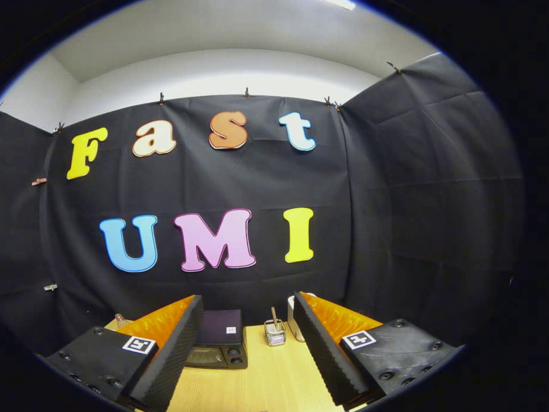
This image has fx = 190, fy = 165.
Depth to the dark toaster oven at (219, 342), please. (Unit: cm) Return JSON.

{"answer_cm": 39.7}

Would you say the spot at (210, 138) lies more than 230 cm from where the camera is? Return JSON.

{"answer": false}

Check which of the spot at (405, 252) and the spot at (111, 227) is farther from the camera. Return JSON.

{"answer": "spot at (405, 252)"}

What's the range from the camera to the spot at (215, 164) in cm? Return JSON.

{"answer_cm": 90.9}

Based on this photo, what's the distance between the spot at (190, 137) and the dark toaster oven at (219, 342) in cm? Return JSON.

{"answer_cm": 102.6}

Depth ordering question: the spot at (323, 126) in front of the spot at (212, 175) relative to the camera? Return JSON.

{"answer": false}

I'd like the distance from the camera to the spot at (190, 137). (Unit: cm) Return JSON.

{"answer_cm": 89.0}

